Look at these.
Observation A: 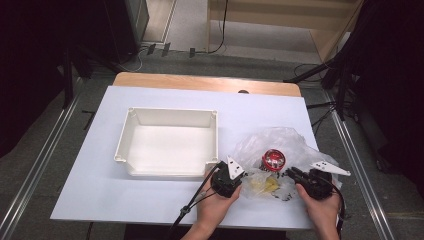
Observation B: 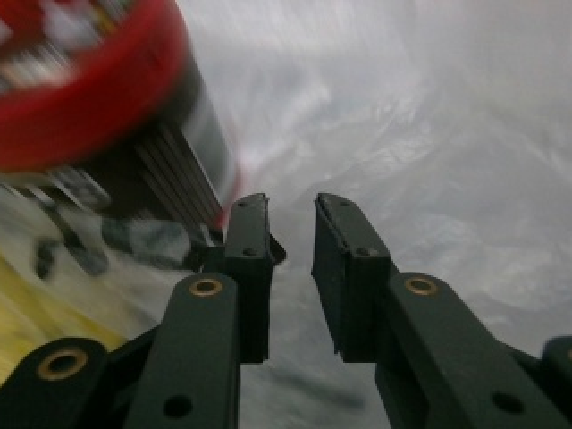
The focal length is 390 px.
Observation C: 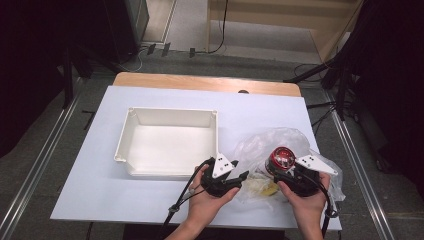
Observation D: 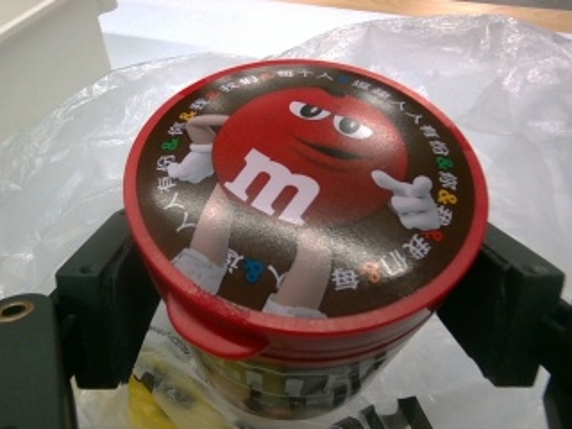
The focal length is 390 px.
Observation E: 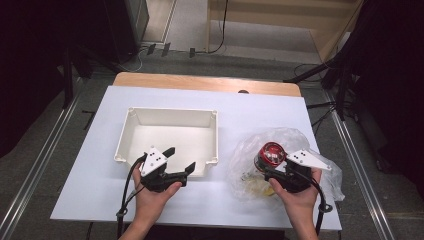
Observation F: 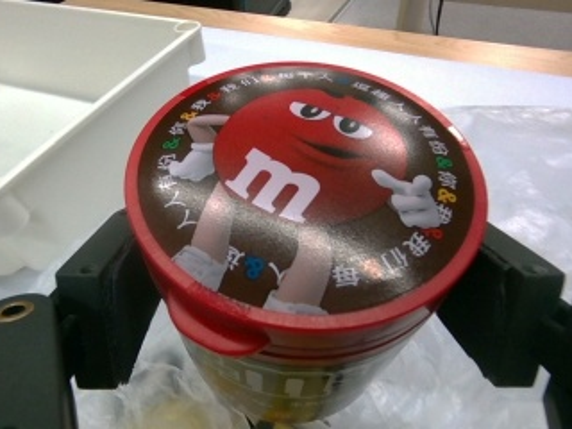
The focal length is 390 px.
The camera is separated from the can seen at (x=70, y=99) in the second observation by 0.07 m.
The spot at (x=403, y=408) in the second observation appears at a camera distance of 0.07 m.
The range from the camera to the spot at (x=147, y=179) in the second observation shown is 0.10 m.
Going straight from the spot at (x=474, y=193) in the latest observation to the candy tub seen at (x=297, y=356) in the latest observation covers 0.04 m.
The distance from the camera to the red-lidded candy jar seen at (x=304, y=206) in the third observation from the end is 0.07 m.
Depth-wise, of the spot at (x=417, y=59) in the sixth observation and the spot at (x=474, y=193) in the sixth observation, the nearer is the spot at (x=474, y=193) in the sixth observation.
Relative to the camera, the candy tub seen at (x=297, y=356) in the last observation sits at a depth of 0.06 m.
